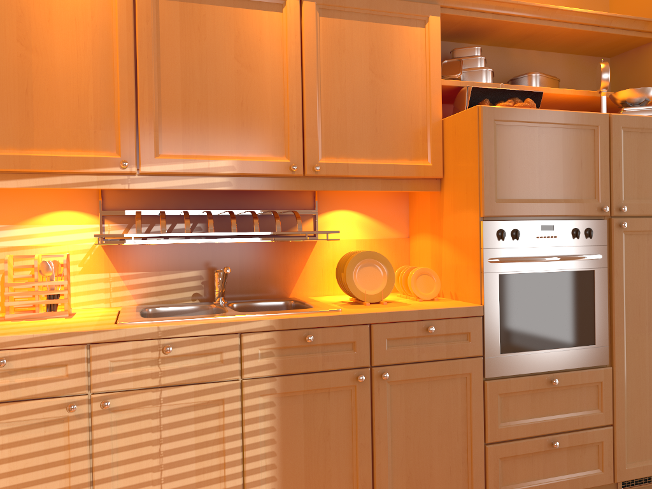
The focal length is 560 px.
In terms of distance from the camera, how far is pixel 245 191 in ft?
7.90

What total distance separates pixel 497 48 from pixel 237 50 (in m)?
1.40

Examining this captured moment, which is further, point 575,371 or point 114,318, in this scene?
point 575,371

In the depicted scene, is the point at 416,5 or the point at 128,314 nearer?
the point at 128,314

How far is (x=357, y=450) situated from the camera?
193cm

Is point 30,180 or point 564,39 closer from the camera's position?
point 30,180

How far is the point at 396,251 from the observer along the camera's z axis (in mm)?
2625

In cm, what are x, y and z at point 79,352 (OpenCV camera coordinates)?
(-72, 32, 166)

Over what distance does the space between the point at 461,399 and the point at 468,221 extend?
0.67 meters

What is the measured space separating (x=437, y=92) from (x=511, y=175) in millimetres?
478

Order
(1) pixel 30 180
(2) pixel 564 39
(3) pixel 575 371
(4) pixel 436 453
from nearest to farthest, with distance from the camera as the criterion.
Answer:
(1) pixel 30 180 < (4) pixel 436 453 < (3) pixel 575 371 < (2) pixel 564 39

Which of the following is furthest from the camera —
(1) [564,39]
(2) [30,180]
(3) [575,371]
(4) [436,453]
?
(1) [564,39]

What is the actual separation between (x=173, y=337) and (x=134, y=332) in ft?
0.39

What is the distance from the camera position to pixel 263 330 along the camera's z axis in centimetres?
183

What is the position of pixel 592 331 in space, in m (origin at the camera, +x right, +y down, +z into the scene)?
(1.06, 0.35, 2.24)

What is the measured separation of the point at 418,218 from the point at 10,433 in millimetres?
1753

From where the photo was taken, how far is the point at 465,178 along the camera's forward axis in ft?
7.15

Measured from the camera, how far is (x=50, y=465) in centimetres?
164

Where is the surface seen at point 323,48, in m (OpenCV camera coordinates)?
(-0.01, -0.75, 2.18)

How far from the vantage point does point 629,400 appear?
231 centimetres

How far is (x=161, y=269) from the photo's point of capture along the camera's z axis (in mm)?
2300

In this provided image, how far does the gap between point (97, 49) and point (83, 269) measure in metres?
0.83

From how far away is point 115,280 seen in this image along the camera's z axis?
225 centimetres
